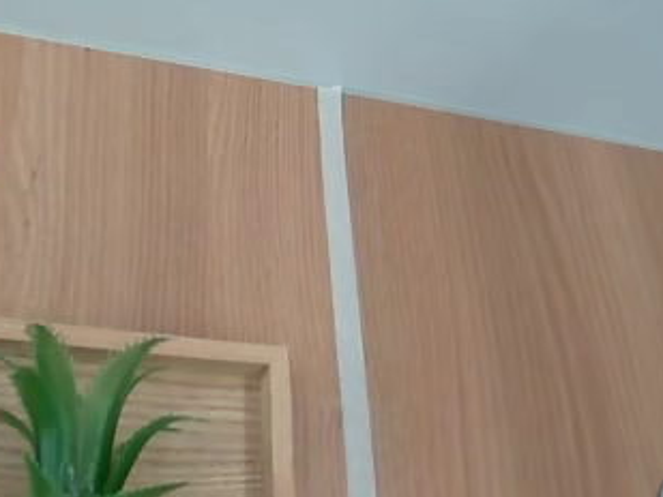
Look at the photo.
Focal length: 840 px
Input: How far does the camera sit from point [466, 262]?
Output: approx. 39.6 cm
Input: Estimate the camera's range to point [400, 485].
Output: approx. 32.7 cm
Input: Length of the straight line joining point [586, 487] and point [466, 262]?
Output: approx. 11.5 cm
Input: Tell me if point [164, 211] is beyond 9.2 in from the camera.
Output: yes
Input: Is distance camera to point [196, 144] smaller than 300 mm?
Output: no
